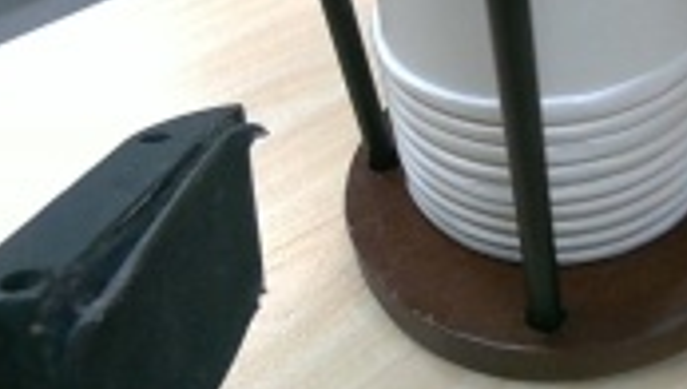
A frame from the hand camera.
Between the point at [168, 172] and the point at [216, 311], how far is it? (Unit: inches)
Roughly 0.6 in

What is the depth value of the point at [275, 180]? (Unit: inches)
Roughly 9.3 in

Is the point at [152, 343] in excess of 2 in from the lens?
Yes

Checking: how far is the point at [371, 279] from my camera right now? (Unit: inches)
Roughly 7.7 in

